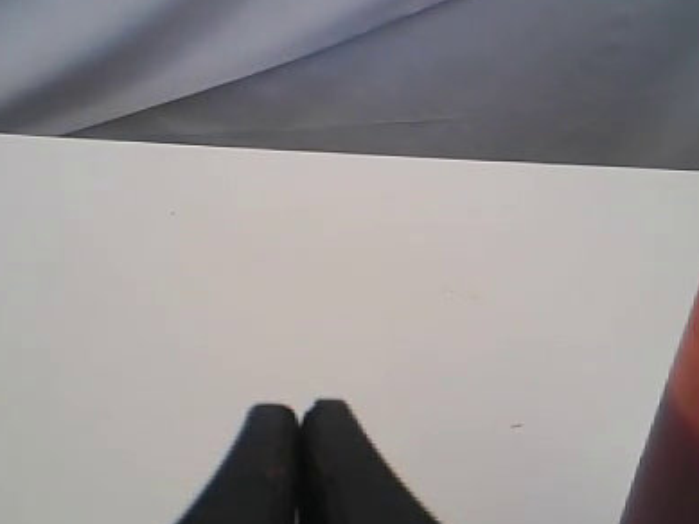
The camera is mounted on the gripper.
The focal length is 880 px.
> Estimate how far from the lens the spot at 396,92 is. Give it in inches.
46.6 inches
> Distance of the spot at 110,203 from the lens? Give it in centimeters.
56.9 centimeters
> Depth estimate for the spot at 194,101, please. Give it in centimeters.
110.9 centimeters
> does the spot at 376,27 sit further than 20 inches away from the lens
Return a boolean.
true
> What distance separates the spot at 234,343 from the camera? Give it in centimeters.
44.9 centimeters
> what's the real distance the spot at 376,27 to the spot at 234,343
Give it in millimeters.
765 millimeters
